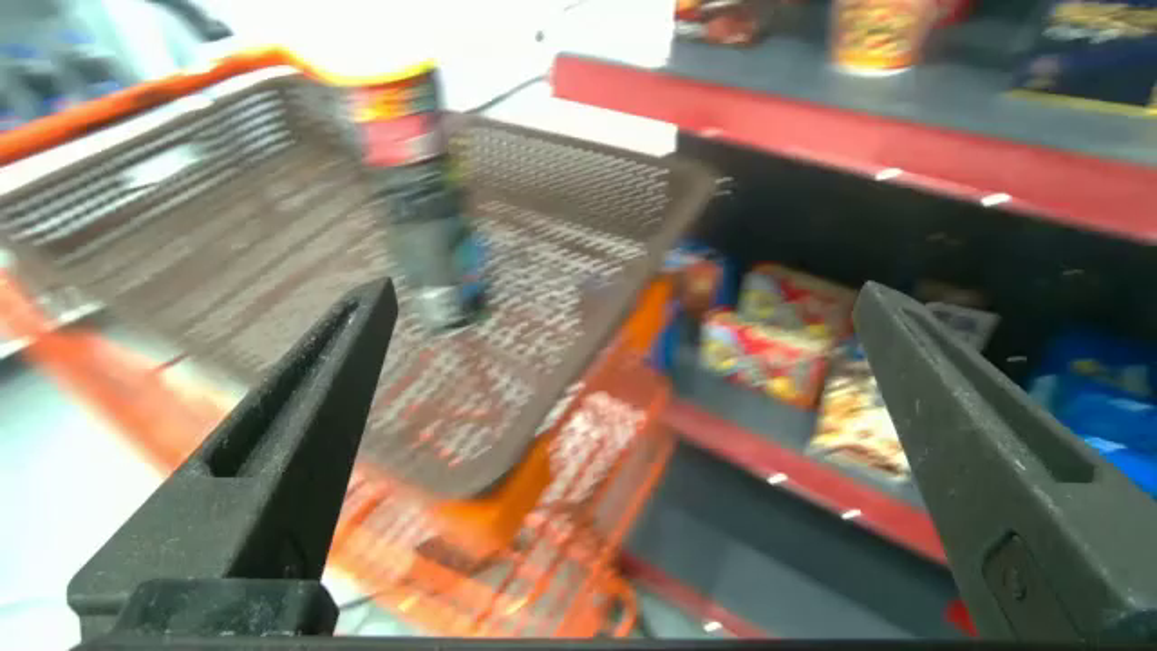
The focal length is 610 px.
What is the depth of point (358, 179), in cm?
61.8
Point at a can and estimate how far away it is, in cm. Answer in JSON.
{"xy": [395, 100], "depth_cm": 33.2}
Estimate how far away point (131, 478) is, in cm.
131.3
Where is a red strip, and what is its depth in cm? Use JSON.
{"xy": [1081, 190], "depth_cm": 40.1}
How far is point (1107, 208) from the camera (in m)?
0.397
